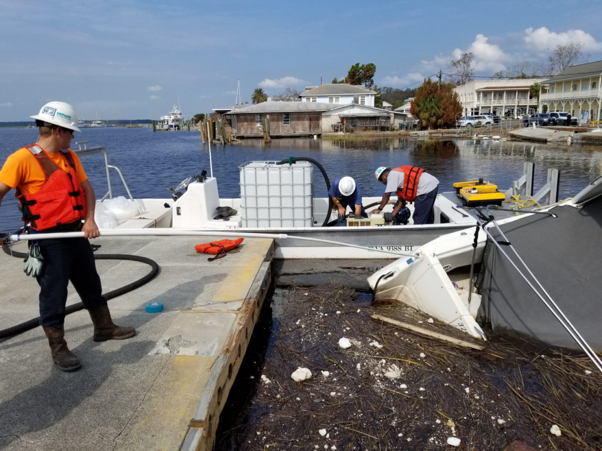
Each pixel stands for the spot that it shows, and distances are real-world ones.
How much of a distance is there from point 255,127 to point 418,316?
162ft

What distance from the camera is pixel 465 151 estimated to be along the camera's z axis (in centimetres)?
3569

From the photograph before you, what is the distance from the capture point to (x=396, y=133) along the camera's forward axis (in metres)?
50.5

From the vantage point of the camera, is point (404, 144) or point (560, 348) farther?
point (404, 144)

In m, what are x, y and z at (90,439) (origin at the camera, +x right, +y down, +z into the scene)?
(-1.33, 1.36, 2.85)

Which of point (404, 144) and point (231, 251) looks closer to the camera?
point (231, 251)

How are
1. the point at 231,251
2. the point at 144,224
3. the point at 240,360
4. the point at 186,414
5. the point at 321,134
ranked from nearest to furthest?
the point at 186,414
the point at 240,360
the point at 231,251
the point at 144,224
the point at 321,134

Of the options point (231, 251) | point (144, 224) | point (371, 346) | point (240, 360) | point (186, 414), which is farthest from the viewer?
point (144, 224)

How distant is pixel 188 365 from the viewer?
367 centimetres

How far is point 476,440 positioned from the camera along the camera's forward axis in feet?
12.0

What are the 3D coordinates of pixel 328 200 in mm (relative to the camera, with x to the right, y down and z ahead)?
(555, -497, 8945)

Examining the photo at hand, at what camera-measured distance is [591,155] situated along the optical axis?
29109 mm

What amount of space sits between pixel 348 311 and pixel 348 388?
188 cm

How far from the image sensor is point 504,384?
4.39 meters

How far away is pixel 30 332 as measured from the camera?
166 inches

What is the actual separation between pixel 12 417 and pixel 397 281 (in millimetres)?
4550

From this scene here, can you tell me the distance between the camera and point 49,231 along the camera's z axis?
10.8 feet

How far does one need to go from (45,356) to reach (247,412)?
1810 millimetres

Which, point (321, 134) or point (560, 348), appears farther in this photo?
point (321, 134)

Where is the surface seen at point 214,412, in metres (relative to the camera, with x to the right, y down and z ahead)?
(-0.64, 1.39, 3.34)

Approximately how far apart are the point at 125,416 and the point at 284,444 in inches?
52.3

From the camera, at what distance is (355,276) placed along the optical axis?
25.5 feet

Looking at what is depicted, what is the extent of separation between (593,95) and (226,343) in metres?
54.7
